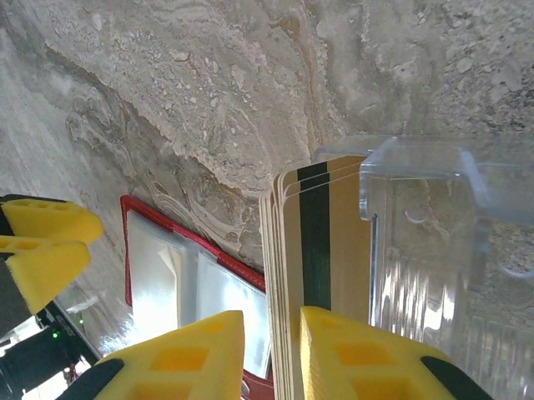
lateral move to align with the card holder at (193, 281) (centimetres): 4.8 left
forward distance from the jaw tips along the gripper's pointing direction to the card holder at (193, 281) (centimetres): 9.6
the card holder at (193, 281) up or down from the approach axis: down
